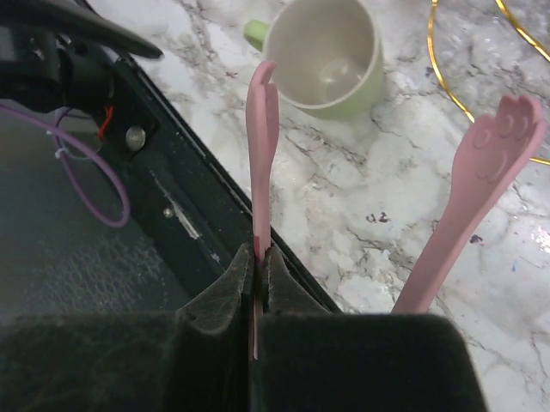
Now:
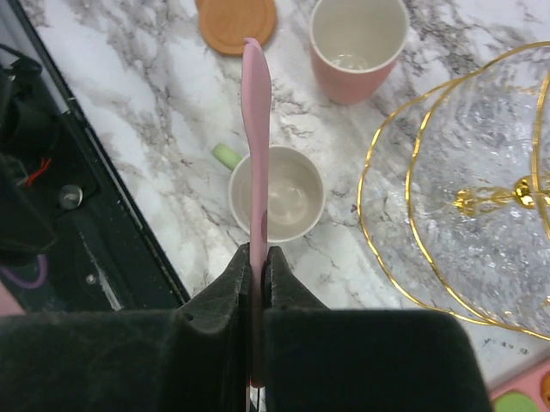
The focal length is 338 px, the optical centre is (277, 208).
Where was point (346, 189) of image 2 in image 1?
[416, 50]
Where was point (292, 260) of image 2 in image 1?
[363, 151]
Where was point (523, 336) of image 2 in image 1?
out of view
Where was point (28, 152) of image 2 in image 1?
[92, 103]
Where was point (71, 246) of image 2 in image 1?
[146, 186]
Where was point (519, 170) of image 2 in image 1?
out of view
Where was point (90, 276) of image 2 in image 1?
[167, 210]
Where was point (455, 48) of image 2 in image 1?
out of view
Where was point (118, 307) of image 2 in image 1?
[196, 236]
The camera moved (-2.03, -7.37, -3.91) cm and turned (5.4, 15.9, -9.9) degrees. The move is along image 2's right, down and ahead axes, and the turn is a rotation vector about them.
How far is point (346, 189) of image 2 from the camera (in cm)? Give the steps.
Match in image 1: (416, 50)
Lens distortion: small
Without the rotation = (416, 50) rotated by (-5.4, -15.9, 9.9) degrees = (332, 113)
Shift in y = 113 - 189 = -76 px
Pixels from centre = 113 - 208 = -95 px
Depth = (focal length * move down - pixels from centre * move ahead) / shift = (338 * (-7.37) - (-95) * (-3.91)) / (-76) = (-2491.06 - 371.45) / (-76) = -2862.51 / (-76) = 37.7 cm
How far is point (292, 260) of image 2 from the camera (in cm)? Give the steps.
Match in image 1: (363, 151)
Lens distortion: small
Without the rotation = (363, 151) rotated by (-5.4, -15.9, 9.9) degrees = (273, 192)
Shift in y = 192 - 260 = -68 px
Pixels from centre = 192 - 208 = -16 px
Depth = (focal length * move down - pixels from centre * move ahead) / shift = (338 * (-7.37) - (-16) * (-3.91)) / (-68) = (-2491.06 - 62.56) / (-68) = -2553.62 / (-68) = 37.6 cm
